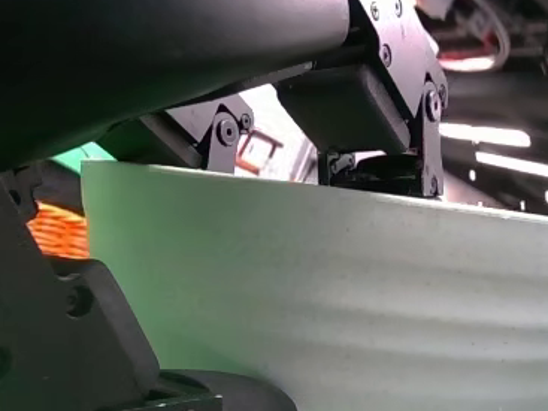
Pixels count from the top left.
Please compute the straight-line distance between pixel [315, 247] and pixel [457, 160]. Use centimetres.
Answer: It's about 624.7 centimetres.
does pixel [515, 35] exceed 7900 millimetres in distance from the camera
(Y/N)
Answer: N
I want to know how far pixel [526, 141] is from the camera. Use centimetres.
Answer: About 584.4 centimetres from the camera.
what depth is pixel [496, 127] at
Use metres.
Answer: I'd estimate 6.024 metres.
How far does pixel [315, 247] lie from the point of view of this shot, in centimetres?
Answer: The camera is 9.5 centimetres from pixel [315, 247].
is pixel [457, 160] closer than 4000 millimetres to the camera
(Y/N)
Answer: N
